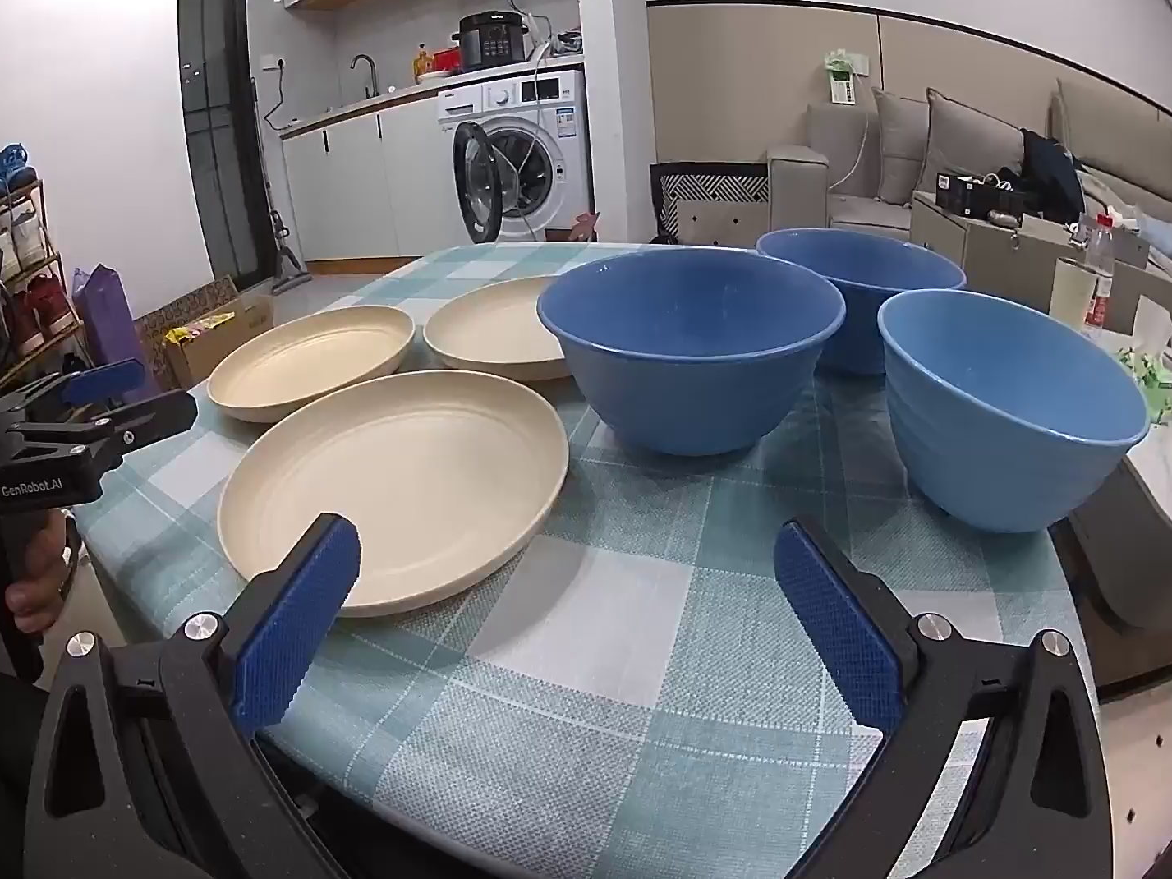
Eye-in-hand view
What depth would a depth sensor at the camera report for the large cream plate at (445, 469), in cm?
27.4
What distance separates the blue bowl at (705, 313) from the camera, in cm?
32.8
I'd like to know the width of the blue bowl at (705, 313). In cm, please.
11.5
